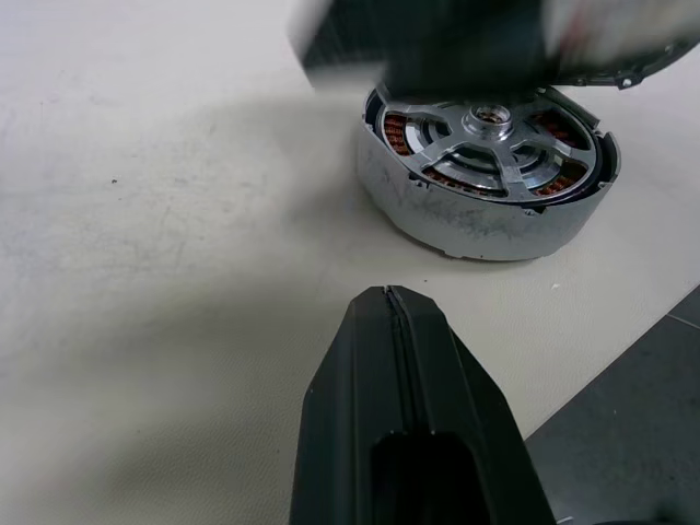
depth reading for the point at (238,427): 10.0 centimeters
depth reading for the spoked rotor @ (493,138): 13.5 centimeters
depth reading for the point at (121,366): 11.0 centimeters
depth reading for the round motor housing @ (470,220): 12.7 centimeters
